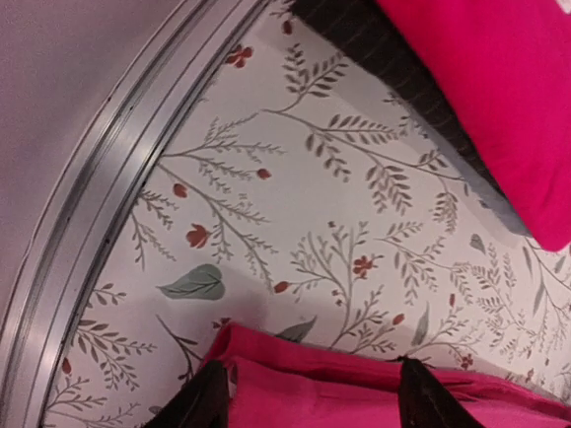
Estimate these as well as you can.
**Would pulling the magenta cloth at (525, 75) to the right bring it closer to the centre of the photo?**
no

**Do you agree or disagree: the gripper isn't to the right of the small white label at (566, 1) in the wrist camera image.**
agree

